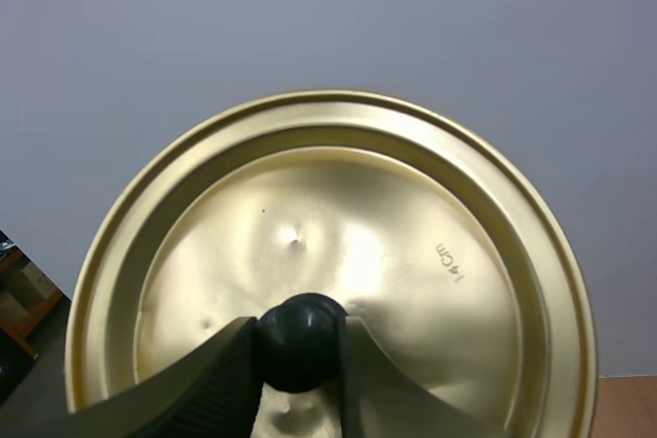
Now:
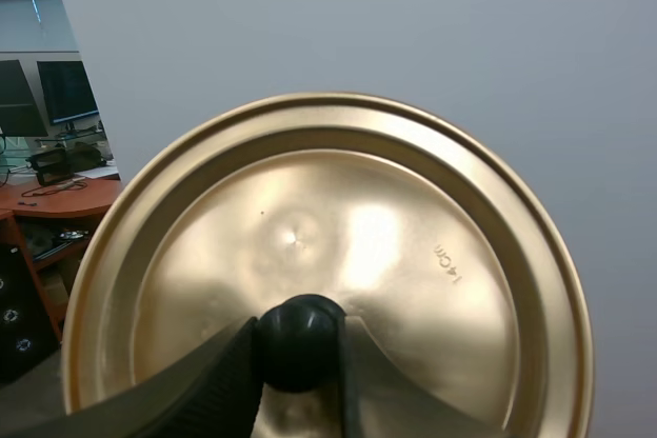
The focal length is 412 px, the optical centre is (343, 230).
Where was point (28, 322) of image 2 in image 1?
out of view
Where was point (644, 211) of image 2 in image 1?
[601, 8]
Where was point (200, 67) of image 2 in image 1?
out of view
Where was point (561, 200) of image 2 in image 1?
[491, 24]
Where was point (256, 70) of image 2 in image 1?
out of view
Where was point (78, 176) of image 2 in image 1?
out of view
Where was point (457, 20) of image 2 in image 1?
out of view
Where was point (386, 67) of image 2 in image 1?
out of view
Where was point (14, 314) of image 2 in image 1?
out of view
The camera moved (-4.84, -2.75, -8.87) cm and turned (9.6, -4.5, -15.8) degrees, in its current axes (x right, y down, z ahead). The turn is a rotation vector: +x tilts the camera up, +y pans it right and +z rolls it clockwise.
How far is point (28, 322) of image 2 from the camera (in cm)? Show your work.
In image 1: out of view, so can't triangulate
Estimated depth: about 182.8 cm
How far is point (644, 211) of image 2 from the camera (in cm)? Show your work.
In image 1: (601, 8)
Lens distortion: small
With the camera's turn undone = (601, 8) rotated by (-9.6, 4.5, 15.8) degrees = (673, 160)
Disparity in y = 160 - 211 = -51 px
Pixels from centre = 160 - 230 = -70 px
Depth = (focal length * move down - pixels from centre * move ahead) / disparity = (412 * (-2.75) - (-70) * (-8.87)) / (-51) = (-1133 - 620.9) / (-51) = -1753.9 / (-51) = 34.4 cm
